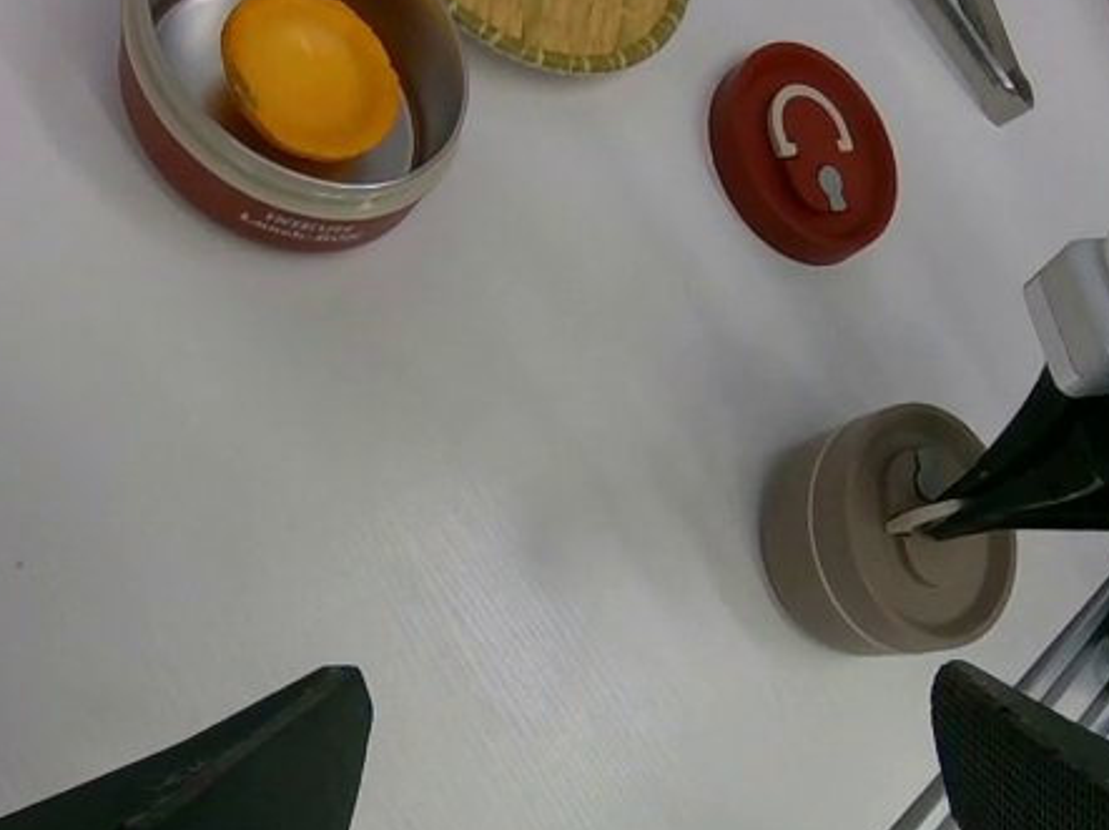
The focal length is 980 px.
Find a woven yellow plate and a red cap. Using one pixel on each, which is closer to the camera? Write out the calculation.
Woven yellow plate: pixel (563, 16), depth ~ 44.1 cm
Red cap: pixel (804, 154), depth ~ 50.7 cm
Comparison: 44.1 < 50.7
Closer to the camera: woven yellow plate
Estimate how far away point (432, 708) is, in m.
0.373
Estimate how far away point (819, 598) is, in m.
0.444
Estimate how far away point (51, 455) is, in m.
0.317
